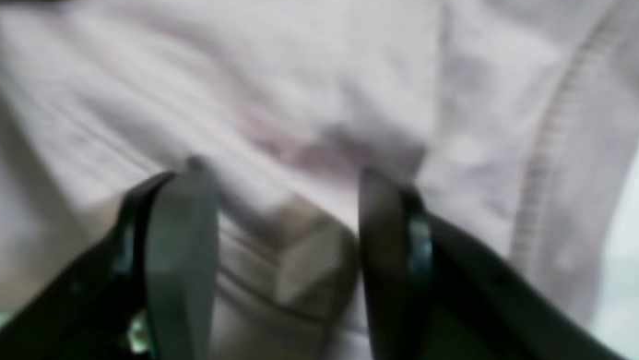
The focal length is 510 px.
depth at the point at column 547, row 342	6.4 cm
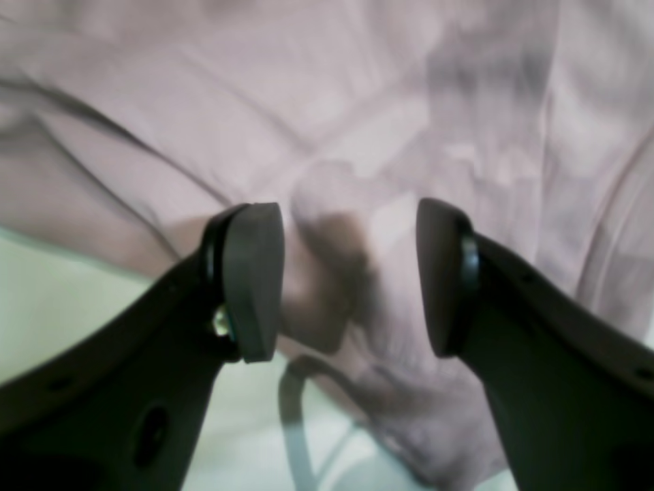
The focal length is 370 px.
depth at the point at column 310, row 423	16.9 cm
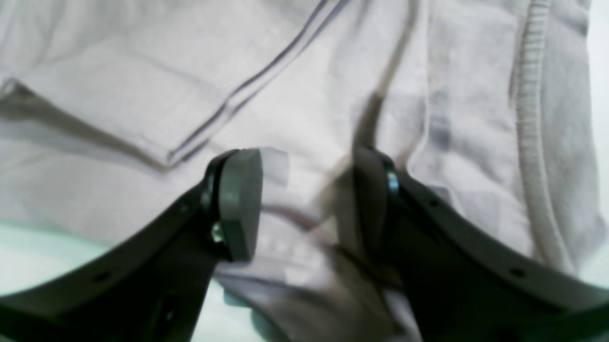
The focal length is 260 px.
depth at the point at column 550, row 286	4.7 cm
